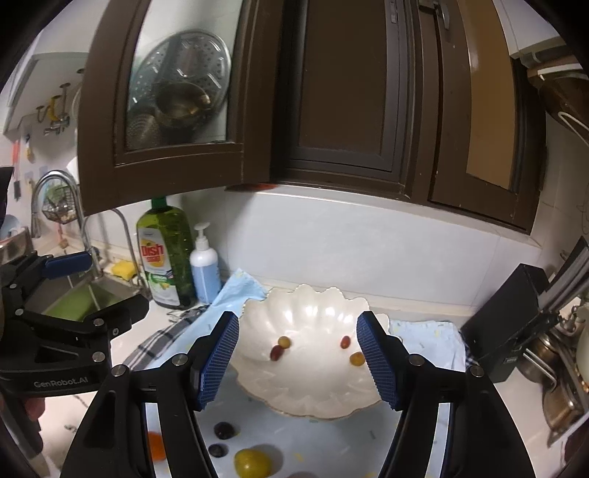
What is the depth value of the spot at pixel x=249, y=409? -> 0.269 m
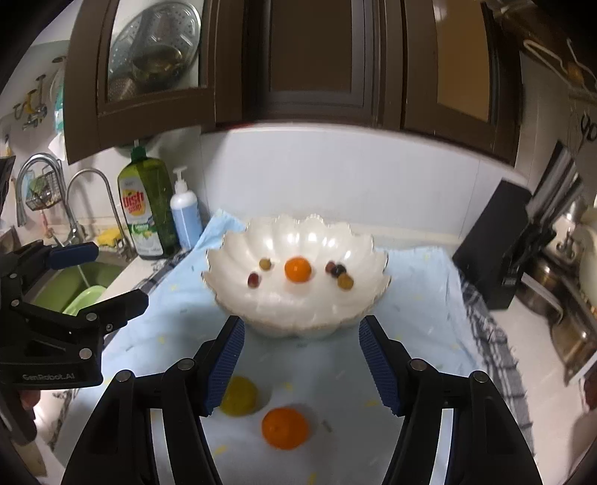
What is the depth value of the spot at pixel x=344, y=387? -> 0.235 m
